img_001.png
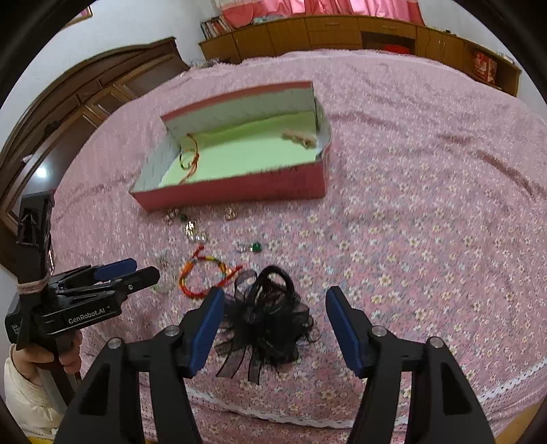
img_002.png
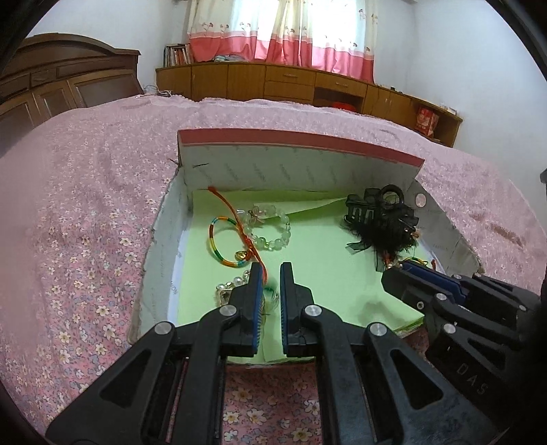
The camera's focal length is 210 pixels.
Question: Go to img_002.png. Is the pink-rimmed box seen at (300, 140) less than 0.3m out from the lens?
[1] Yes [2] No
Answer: 1

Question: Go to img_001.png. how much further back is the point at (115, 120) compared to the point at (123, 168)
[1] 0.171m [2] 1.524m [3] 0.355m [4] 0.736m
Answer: 1

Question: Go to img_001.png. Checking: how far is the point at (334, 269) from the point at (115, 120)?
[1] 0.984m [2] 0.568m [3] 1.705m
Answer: 1

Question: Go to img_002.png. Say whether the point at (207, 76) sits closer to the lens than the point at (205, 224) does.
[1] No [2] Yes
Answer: 1

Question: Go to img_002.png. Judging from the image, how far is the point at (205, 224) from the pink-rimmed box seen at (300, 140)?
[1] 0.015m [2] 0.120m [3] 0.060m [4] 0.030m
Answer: 2

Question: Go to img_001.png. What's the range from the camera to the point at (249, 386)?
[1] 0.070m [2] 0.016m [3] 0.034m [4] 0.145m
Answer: 4

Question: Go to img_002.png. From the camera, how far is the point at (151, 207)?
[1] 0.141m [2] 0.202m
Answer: 2

